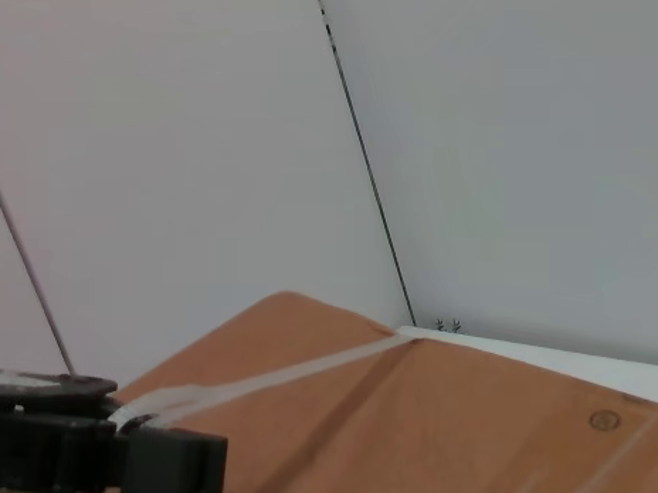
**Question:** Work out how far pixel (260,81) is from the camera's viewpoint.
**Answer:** around 891mm

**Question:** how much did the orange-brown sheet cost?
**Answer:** i can't tell the price of it from a photo.

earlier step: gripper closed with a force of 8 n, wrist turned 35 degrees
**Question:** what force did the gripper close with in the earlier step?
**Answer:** it closed with a force of 8 n.

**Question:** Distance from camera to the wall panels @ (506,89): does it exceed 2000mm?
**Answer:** no

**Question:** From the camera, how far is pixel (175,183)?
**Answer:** around 837mm

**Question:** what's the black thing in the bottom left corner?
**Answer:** it looks like part of the robot's gripper.

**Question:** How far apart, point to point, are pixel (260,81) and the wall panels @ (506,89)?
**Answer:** around 255mm

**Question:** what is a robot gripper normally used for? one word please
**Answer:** grasping

